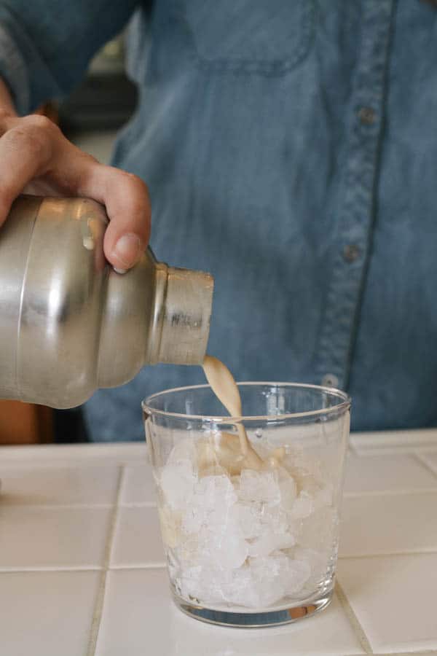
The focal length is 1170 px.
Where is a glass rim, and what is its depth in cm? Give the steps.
Position in the image: (250, 417)
Opposite edges: (141, 407), (351, 401)
Apparent size = √((351 − 141)² + (407 − 401)²) = 210 px
Physical size ≈ 8.8 cm
Depth = focal length × physical size / apparent size = 1170 × 8.8 / 210 = 49.0 cm
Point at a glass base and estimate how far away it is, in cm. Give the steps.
Position in the image: (256, 616)
Opposite edges: (183, 611), (325, 607)
Apparent size = √((325 − 183)² + (611 − 607)²) = 142 px
Physical size ≈ 5.7 cm
Depth = focal length × physical size / apparent size = 1170 × 5.7 / 142 = 47.0 cm
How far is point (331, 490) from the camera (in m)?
0.482
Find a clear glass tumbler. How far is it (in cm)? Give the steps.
Position in the image: (250, 498)
Opposite edges: (247, 383), (252, 625)
Apparent size = √((252 − 247)² + (625 − 383)²) = 242 px
Physical size ≈ 9.8 cm
Depth = focal length × physical size / apparent size = 1170 × 9.8 / 242 = 47.4 cm
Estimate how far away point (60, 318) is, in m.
0.460
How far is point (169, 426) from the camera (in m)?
0.476
